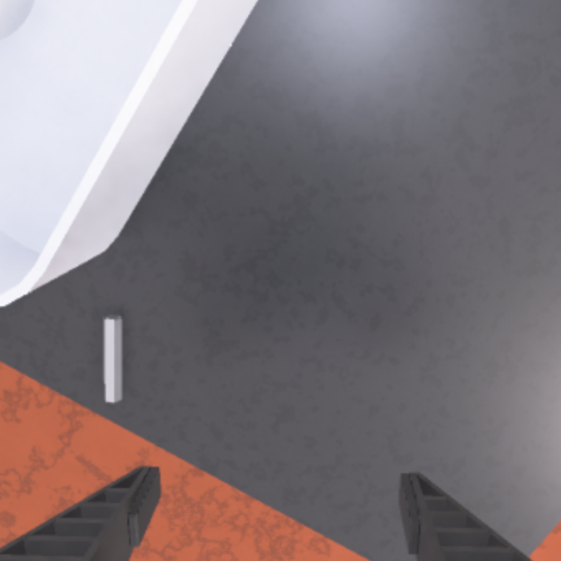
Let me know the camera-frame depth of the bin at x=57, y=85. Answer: 0.209 metres
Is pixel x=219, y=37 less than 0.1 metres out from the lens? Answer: No
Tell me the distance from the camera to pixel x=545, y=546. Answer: 1.044 metres
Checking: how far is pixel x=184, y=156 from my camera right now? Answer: 0.214 metres
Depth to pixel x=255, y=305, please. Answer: 0.223 metres
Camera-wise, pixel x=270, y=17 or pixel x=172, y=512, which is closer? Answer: Pixel x=270, y=17
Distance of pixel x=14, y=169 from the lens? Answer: 0.217 metres
